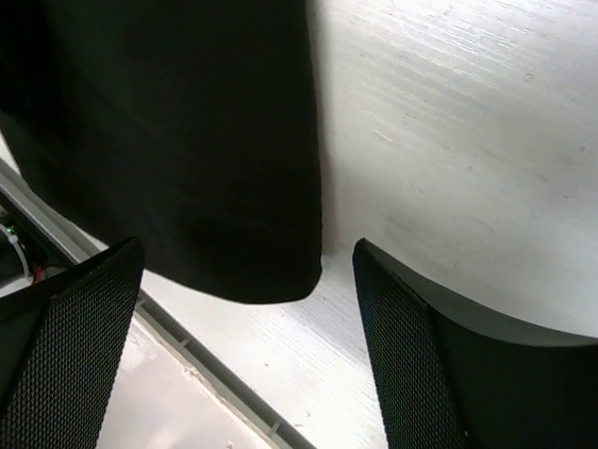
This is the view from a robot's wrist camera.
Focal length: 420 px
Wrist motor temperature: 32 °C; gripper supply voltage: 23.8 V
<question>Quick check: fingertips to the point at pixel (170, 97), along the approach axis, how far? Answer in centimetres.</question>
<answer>Approximately 5.7 centimeters</answer>
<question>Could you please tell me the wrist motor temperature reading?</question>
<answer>The wrist motor temperature is 32 °C.</answer>
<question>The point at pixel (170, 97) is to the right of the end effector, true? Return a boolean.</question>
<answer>False</answer>
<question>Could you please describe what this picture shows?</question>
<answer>A piece of black fabric lies on a pale, scuffed surface between two dark, textured gripper fingers, with a metallic-looking edge running across the lower left.</answer>
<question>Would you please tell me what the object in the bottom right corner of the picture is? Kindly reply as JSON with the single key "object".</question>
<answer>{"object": "gripper finger"}</answer>
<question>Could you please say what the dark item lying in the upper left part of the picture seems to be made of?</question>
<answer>It seems to be made of fabric.</answer>
